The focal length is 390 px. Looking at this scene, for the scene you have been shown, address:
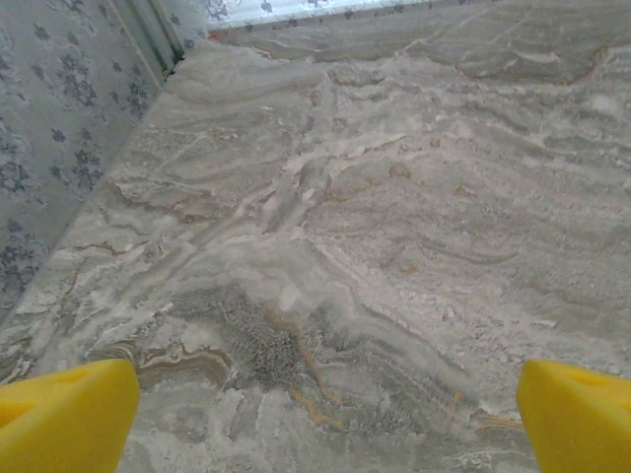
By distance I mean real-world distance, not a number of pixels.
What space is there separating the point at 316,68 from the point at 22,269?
11.89 inches

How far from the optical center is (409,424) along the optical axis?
0.522 ft

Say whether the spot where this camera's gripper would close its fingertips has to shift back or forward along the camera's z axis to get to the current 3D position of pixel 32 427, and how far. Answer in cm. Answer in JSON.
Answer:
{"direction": "back", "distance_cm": 3.0}

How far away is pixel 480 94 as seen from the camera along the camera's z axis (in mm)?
277

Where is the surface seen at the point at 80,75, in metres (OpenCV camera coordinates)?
(-0.225, -0.155, 0.369)

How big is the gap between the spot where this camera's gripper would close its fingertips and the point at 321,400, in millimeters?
87

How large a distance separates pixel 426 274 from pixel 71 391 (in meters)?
0.16

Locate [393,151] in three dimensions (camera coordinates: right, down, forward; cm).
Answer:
(5.4, -5.7, 25.9)

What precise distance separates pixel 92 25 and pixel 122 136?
0.11 m

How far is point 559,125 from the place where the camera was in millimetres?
243

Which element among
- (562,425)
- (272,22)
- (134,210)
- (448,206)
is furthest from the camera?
(272,22)

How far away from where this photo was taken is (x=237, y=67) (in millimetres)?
374

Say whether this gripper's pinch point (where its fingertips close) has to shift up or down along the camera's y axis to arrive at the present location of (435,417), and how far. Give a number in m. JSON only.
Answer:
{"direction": "down", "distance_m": 0.040}

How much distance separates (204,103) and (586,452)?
34.9 cm

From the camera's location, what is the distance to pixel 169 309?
0.22m

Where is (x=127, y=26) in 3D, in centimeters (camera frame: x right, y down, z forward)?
(-20.5, -23.2, 42.2)

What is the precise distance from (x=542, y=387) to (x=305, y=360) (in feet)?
0.39

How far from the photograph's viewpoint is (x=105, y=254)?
25.3 centimetres

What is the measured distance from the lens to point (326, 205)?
0.24m

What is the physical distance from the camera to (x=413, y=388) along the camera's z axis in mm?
167

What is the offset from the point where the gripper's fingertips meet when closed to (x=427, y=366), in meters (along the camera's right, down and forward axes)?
(0.049, 0.023, 0.079)

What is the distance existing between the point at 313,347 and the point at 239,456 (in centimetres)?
5.6

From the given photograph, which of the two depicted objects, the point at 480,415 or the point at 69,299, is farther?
the point at 69,299

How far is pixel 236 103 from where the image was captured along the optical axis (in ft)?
1.09

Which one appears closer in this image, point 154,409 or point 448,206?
point 154,409

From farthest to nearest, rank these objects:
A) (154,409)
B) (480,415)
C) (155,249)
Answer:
(155,249) > (154,409) > (480,415)
